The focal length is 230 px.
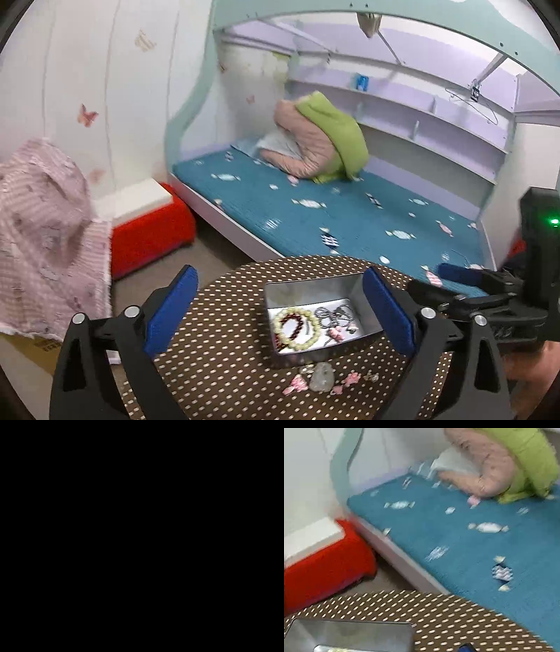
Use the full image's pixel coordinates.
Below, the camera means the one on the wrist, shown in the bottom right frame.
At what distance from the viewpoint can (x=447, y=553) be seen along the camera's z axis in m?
0.859

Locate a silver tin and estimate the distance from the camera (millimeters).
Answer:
(350, 633), 228 millimeters

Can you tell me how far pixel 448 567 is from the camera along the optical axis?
0.795 meters

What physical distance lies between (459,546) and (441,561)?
11.1 cm

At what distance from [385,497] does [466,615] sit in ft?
3.800

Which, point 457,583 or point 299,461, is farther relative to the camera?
point 299,461

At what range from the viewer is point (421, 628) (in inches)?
10.90

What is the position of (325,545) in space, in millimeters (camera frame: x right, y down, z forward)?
(-515, 21, 1153)

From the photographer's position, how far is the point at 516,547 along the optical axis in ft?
2.782

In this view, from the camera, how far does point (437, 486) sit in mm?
1400

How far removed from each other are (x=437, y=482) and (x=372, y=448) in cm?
47.1

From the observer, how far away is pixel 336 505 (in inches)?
55.93

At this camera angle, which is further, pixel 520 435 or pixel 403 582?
pixel 403 582

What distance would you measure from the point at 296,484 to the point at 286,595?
0.671 metres

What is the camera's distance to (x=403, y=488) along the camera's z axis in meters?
1.438

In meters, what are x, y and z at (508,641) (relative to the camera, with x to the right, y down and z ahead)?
(0.113, 0.116, 0.248)

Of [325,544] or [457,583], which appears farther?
[325,544]

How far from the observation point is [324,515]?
1.393 m
